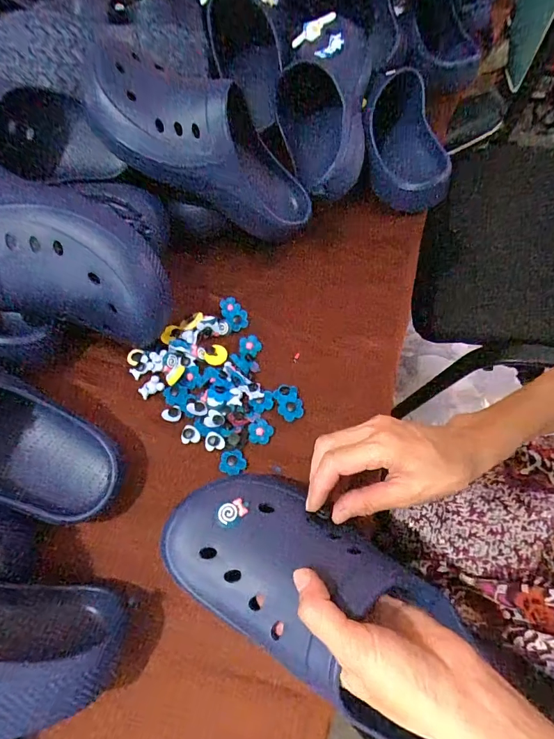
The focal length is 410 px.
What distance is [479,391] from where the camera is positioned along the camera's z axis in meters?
1.116

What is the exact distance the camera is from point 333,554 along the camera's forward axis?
0.290m

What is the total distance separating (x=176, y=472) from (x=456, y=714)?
0.282 m

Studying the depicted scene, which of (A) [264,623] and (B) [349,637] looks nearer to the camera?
(B) [349,637]

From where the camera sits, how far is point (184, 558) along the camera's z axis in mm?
294

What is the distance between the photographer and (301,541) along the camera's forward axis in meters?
0.297

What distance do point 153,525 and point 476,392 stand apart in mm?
986

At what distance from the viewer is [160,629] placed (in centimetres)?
33.5

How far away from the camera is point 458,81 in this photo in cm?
79.5

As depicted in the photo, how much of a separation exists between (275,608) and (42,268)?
0.369 metres

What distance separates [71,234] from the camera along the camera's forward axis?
39.4 cm

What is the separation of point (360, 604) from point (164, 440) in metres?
0.243

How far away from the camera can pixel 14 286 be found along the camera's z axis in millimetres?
416

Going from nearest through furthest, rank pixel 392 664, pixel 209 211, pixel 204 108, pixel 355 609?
1. pixel 392 664
2. pixel 355 609
3. pixel 204 108
4. pixel 209 211

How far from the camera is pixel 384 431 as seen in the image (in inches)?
11.88

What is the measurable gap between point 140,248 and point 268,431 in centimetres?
22.0

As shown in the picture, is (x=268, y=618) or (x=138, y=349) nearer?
(x=268, y=618)

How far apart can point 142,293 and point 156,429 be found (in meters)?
0.143

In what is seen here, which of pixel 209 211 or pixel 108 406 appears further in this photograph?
pixel 209 211

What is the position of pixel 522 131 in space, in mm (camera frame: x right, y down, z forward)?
(944, -915, 1596)

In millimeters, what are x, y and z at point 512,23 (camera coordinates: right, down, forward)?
(453, -666, 797)

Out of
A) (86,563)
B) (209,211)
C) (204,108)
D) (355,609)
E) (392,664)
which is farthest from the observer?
(209,211)

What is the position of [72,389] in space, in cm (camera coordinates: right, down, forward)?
(-22.5, 2.2, 45.4)
